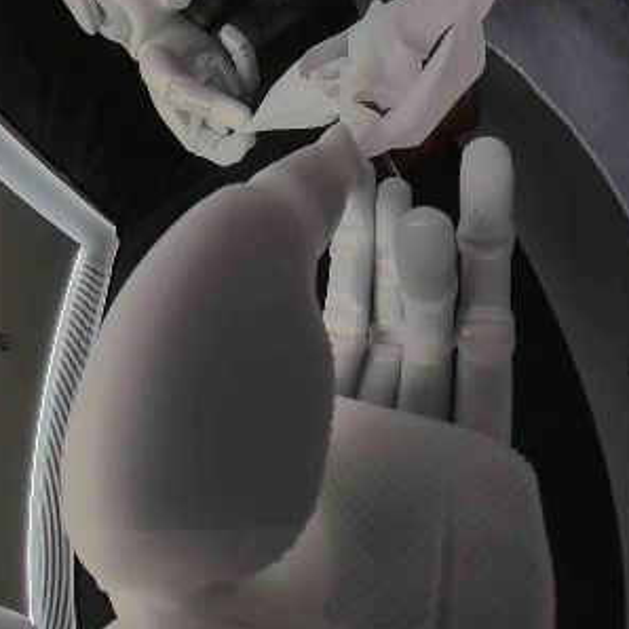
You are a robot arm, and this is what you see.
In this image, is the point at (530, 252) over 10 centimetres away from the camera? yes
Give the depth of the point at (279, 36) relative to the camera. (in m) about 0.851 metres
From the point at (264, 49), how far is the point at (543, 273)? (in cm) about 110.1 centimetres
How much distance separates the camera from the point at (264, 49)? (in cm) about 88.7 centimetres
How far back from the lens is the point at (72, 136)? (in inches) about 36.4 inches
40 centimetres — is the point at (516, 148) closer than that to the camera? yes
